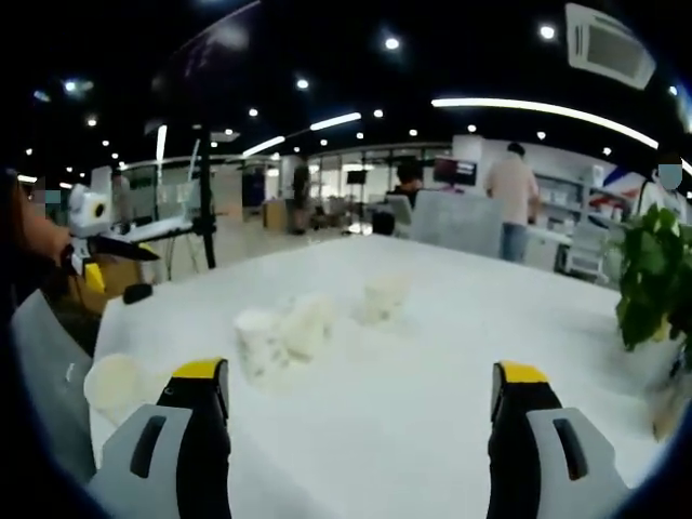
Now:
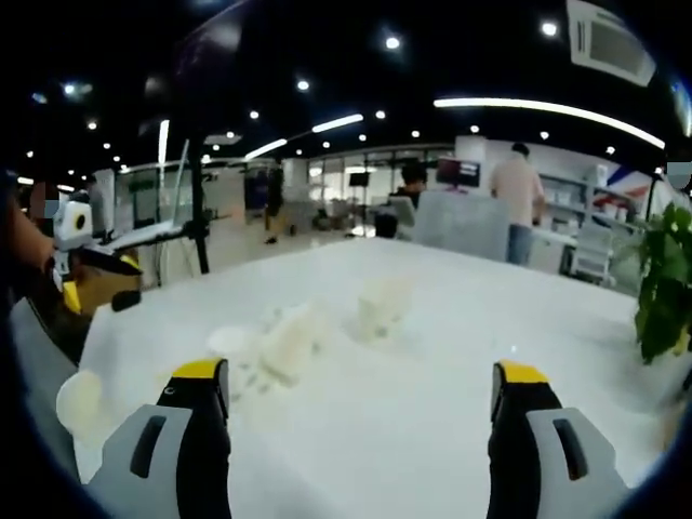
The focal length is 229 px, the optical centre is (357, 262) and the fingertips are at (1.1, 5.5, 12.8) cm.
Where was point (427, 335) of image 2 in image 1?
[426, 324]
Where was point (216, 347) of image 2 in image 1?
[232, 335]
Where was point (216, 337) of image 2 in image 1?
[232, 326]
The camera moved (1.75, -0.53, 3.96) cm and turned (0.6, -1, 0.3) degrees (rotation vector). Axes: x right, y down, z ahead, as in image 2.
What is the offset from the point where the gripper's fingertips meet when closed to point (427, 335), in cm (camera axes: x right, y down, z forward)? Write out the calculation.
Match in image 1: (426, 324)
Lens distortion: small
Without the rotation = (426, 324) rotated by (-0.6, 1, -0.3) degrees = (431, 327)
Disparity in y = 327 − 335 = -8 px, too small to triangulate
Estimated depth ≈ 35.1 cm
Right of the camera ≈ 11.6 cm
Down from the camera ≈ 12.0 cm
From the fingertips = (right, down, depth) − fingertips = (11.6, 12.0, 35.1) − (1.1, 5.5, 12.8) = (10.5, 6.5, 22.3) cm
If I closed now, would that point be between the fingertips? no
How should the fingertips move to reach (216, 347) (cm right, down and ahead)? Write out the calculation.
Match in image 1: (232, 335)
Lens distortion: too large to triangulate
Estimated depth ≈ 17.6 cm
Right of the camera ≈ -13.3 cm
Down from the camera ≈ 8.0 cm
From the fingertips = (right, down, depth) − fingertips = (-13.3, 8.0, 17.6) − (1.1, 5.5, 12.8) = (-14.4, 2.5, 4.8) cm
If I closed now, would that point be between the fingertips? no
